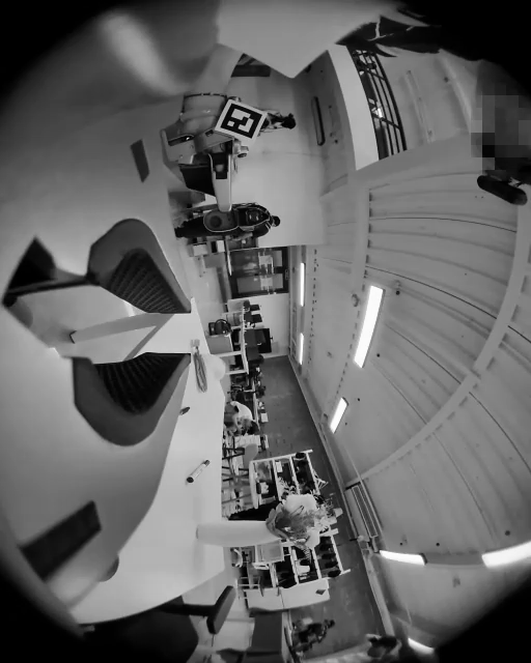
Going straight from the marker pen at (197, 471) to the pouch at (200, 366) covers 0.33 m.
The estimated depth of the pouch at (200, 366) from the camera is 0.53 m.
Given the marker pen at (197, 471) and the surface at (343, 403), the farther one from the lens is the surface at (343, 403).
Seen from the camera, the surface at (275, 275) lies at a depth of 4.83 m.
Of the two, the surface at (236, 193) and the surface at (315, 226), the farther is the surface at (315, 226).
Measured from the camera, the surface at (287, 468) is 3.24 m away.
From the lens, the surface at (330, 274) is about 3.30 m away.
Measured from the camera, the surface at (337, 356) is 3.53 m away.
